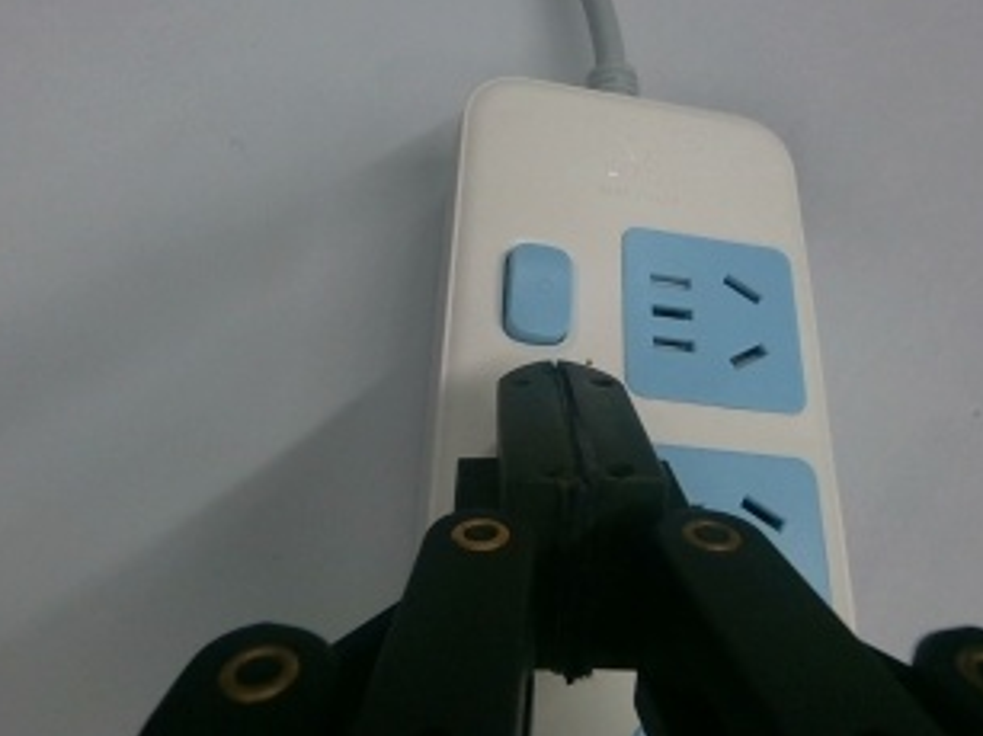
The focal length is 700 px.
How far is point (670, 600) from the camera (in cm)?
6.8
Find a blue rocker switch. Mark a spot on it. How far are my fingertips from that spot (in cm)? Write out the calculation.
Where the fingertips would meet: pixel (549, 427), depth ~ 11.4 cm
Blue rocker switch: pixel (533, 292), depth ~ 12.1 cm
Forward = object depth - fingertip depth = 12.1 - 11.4 = 0.7 cm
Right of the fingertips ~ -0.2 cm
Down from the fingertips ~ -2.3 cm
Straight-line distance = sqrt(forward**2 + right**2 + down**2) = sqrt(0.7**2 + (-0.2)**2 + (-2.3)**2) = 2.4 cm
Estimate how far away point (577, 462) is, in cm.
8.0
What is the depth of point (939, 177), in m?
0.193
